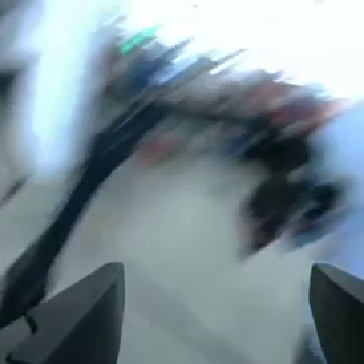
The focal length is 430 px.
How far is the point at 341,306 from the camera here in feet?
0.286

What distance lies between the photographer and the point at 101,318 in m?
0.083

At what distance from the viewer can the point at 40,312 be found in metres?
0.074

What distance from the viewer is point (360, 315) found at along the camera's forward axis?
80mm

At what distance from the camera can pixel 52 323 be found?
0.231 ft
